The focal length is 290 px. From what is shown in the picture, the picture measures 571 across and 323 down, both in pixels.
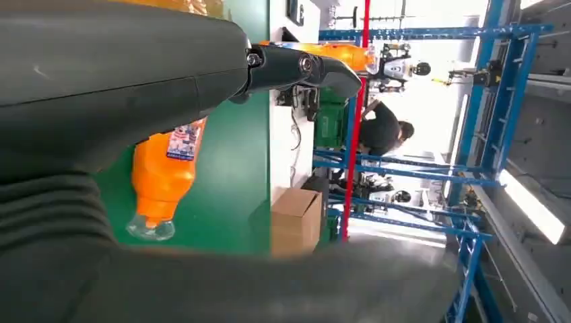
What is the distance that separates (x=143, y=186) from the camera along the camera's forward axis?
37.7 cm

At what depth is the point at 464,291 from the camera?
261.2 cm

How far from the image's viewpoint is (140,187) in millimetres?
379

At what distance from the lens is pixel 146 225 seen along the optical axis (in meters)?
0.403

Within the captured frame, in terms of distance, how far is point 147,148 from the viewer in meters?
0.370

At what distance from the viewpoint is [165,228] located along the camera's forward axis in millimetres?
420

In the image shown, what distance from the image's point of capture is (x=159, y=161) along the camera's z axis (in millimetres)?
375

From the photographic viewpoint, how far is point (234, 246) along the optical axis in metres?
0.699
